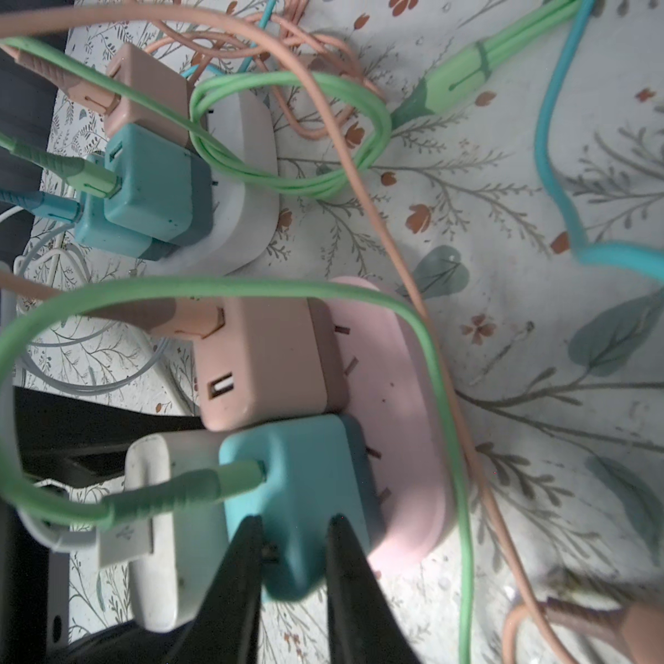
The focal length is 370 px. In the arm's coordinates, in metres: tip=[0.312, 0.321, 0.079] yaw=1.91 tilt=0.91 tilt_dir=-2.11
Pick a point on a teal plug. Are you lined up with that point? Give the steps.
Teal plug: at (301, 478)
Spot straight below the gripper: (293, 536)
Offset right in the image ≈ 0.000 m
Offset up in the image ≈ 0.013 m
Image right, in the arm's axes = (cos(yaw), sin(yaw)) = (cos(1.91), sin(1.91)) = (-0.333, 0.943)
Image up, in the arm's axes = (-sin(yaw), cos(yaw)) = (-0.943, -0.333)
Move = offset right * image right + offset up * image up = 0.000 * (-0.333, 0.943) + 0.013 * (-0.943, -0.333) = (-0.012, -0.004) m
Target = tip + move = (0.312, 0.321) + (-0.012, -0.004) = (0.300, 0.317) m
Distance to move = sqrt((-0.012)^2 + (-0.004)^2) = 0.013 m
Lined up (within 0.02 m)? 0.013 < 0.02, so yes
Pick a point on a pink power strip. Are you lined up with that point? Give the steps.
Pink power strip: at (405, 402)
Spot straight below the gripper: (293, 536)
Offset right in the image ≈ 0.014 m
Offset up in the image ≈ 0.031 m
Image right, in the arm's axes = (cos(yaw), sin(yaw)) = (cos(1.91), sin(1.91)) = (-0.333, 0.943)
Image up, in the arm's axes = (-sin(yaw), cos(yaw)) = (-0.943, -0.333)
Move = offset right * image right + offset up * image up = 0.014 * (-0.333, 0.943) + 0.031 * (-0.943, -0.333) = (-0.034, 0.003) m
Target = tip + move = (0.312, 0.321) + (-0.034, 0.003) = (0.278, 0.324) m
Distance to move = sqrt((-0.034)^2 + 0.003^2) = 0.034 m
Lined up (within 0.02 m)? 0.034 >= 0.02, so no
